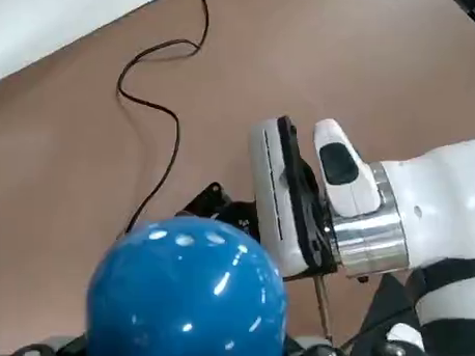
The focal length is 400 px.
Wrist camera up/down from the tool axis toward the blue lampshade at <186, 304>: up
